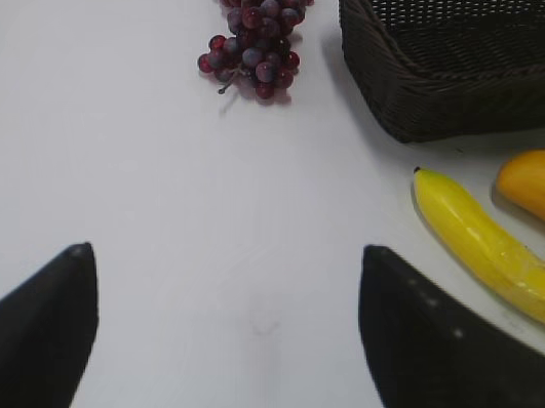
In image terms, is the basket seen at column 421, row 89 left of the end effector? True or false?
False
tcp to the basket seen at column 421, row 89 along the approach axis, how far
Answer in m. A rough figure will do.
About 0.24 metres
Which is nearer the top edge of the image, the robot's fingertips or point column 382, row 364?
The robot's fingertips
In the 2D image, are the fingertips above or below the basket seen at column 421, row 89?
Below
